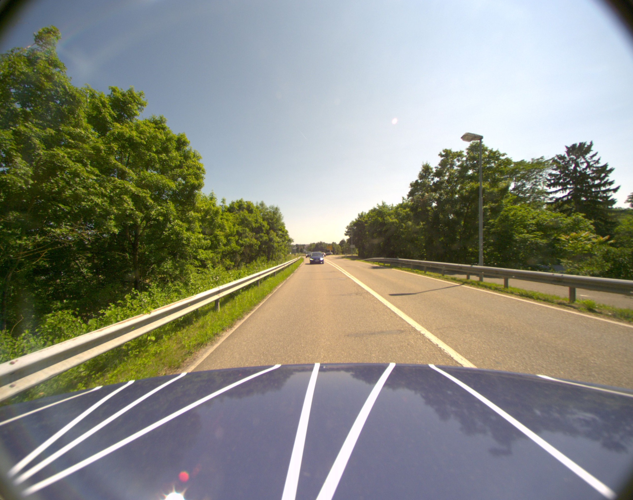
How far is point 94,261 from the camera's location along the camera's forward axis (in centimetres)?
1060

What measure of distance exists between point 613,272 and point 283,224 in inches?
1246

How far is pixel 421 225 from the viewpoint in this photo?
2438 cm

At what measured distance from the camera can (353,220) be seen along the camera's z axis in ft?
206

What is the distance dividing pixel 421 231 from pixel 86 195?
2857cm

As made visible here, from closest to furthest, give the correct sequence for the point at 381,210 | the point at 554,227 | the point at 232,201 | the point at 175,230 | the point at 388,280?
the point at 175,230, the point at 388,280, the point at 554,227, the point at 232,201, the point at 381,210

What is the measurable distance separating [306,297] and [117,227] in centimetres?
701

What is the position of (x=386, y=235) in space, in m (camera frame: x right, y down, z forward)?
(10.15, -2.47, 32.59)

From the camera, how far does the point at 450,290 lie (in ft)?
27.7

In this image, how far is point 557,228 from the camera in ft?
45.9

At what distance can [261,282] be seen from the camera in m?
11.0

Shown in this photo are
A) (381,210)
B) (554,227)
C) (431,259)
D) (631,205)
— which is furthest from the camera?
(631,205)

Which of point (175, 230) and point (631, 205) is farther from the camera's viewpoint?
point (631, 205)

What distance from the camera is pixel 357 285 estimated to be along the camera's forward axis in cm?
1040

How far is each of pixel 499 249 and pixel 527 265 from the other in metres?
2.04

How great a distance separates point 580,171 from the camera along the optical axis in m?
40.4

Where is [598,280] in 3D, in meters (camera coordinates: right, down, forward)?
(11.77, 1.17, 9.31)

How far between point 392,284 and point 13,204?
12519mm

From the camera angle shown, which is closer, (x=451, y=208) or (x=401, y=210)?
(x=451, y=208)

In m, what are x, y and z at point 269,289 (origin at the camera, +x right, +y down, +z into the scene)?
(-1.99, 1.55, 9.23)

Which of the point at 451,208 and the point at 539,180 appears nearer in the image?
the point at 451,208

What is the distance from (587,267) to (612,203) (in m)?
50.2

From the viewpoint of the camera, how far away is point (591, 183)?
39328mm
